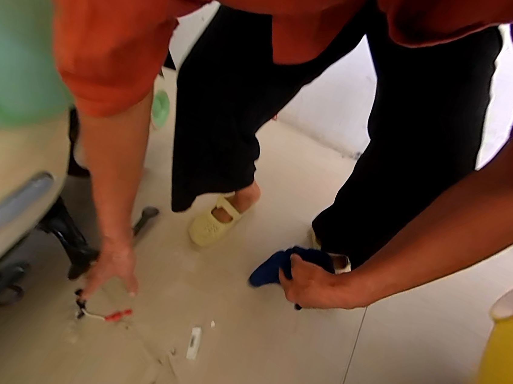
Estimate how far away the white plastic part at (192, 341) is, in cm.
46.3
